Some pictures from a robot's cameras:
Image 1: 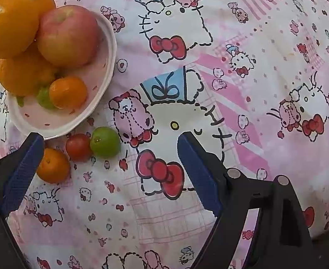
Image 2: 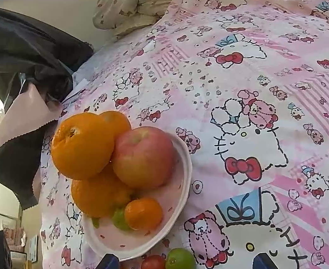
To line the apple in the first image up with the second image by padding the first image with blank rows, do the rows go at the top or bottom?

Top

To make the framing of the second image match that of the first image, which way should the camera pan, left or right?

Right

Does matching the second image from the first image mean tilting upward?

Yes

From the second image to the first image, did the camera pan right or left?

Right

